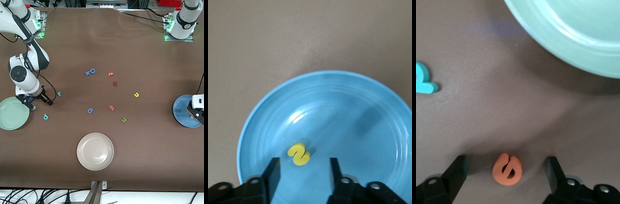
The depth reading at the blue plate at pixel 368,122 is 17.8 centimeters.
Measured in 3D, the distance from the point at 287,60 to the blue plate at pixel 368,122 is 11.3 centimeters.
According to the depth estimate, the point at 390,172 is 18.1 centimeters from the camera.
